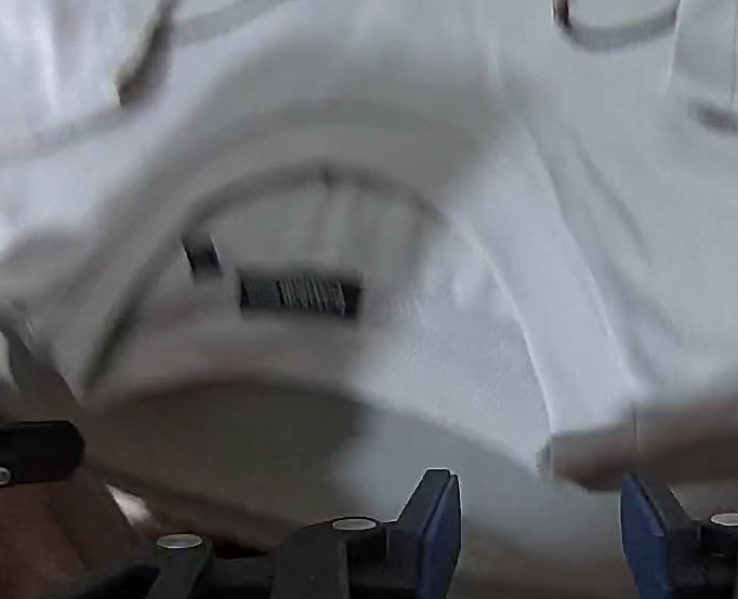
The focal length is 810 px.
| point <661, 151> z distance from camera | 19.0 cm |
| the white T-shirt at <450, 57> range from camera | 22.5 cm |
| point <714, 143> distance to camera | 18.5 cm |
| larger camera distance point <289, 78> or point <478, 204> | point <289, 78> |
